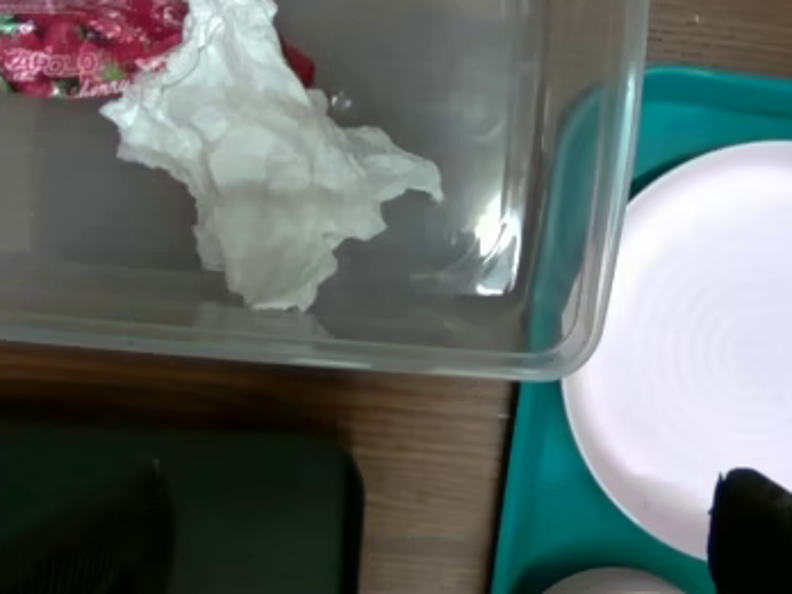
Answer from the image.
Which side edge, right or left, would the red wrapper at (76,28) leave the frame through if it took the longest horizontal path out?

Right.

Suppose someone pokes the red wrapper at (76,28) so it slides left in the picture; does it go toward the centre or away from the centre of the frame?

Away from the centre.

